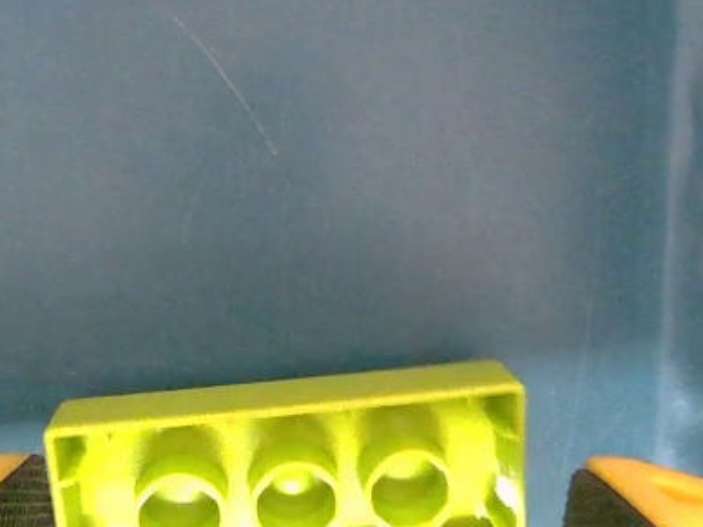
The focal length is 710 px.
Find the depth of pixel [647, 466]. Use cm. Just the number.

9.0

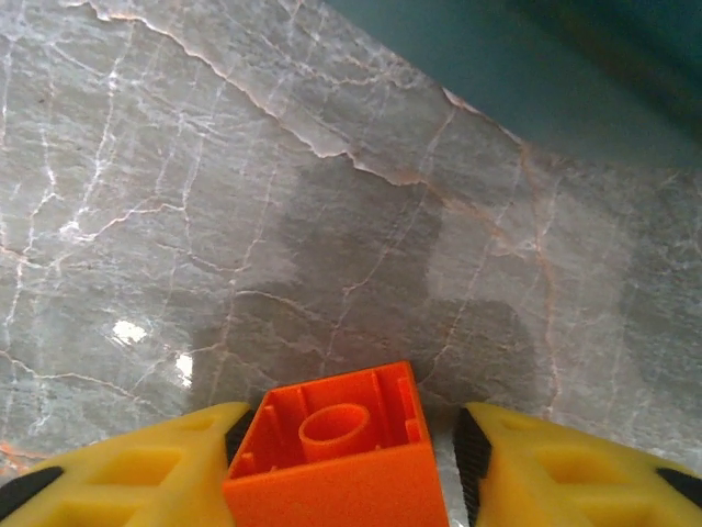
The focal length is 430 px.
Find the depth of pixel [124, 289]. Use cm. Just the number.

9.1

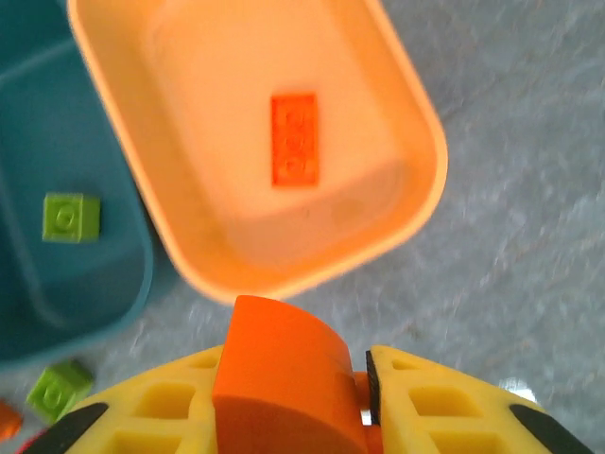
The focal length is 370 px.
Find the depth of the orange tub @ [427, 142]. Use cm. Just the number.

20.3

